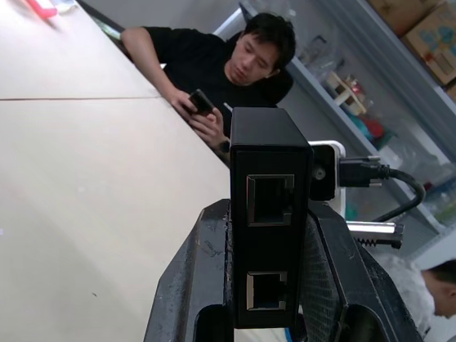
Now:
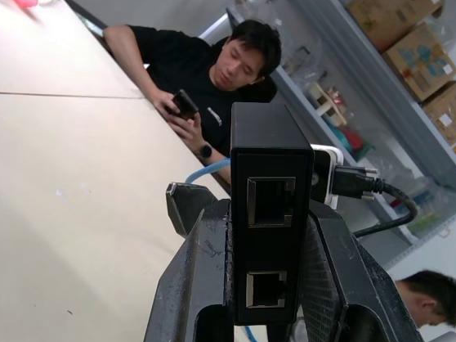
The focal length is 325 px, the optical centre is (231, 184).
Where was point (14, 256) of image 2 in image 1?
[45, 247]
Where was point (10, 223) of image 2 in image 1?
[40, 218]
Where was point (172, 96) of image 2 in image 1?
[188, 95]
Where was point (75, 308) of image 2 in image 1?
[101, 293]
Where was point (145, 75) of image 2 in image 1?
[162, 75]
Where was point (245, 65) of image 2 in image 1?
[260, 58]
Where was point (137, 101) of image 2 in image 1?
[154, 100]
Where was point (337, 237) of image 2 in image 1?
on the gripper
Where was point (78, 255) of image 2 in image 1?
[102, 246]
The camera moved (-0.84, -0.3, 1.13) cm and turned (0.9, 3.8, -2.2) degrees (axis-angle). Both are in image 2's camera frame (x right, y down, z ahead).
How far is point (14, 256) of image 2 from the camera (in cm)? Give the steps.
Match in image 1: (45, 247)
Lens distortion: small
With the camera's turn undone = (45, 247) rotated by (-0.9, -3.8, 2.2) degrees = (12, 247)
Disparity in y = 247 − 256 = -9 px, too small to triangulate
Depth ≈ 18.0 cm
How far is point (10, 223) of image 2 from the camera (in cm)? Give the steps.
Match in image 1: (40, 218)
Lens distortion: small
With the camera's turn undone = (40, 218) rotated by (-0.9, -3.8, 2.2) degrees = (8, 217)
Disparity in y = 217 − 223 = -6 px, too small to triangulate
Depth ≈ 19.2 cm
